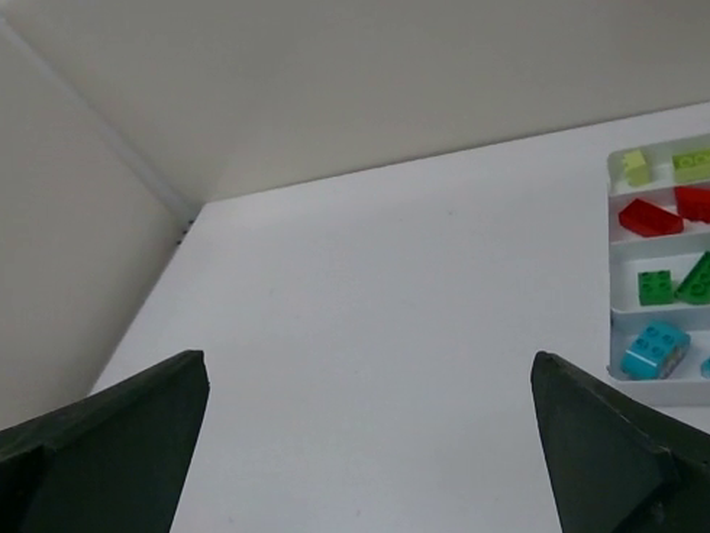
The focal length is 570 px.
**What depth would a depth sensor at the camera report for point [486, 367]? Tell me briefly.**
62.3cm, roughly.

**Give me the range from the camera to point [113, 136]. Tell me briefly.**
Roughly 111.8cm.

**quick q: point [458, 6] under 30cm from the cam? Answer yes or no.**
no

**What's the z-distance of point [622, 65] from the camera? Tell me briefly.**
The depth is 73.5cm.

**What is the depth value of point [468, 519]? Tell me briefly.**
52.0cm.

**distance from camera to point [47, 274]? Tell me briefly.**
I'd say 97.6cm.

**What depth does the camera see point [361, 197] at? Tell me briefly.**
Maybe 95.5cm.

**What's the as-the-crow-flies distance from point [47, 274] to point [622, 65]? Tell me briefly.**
Straight line: 94.0cm.

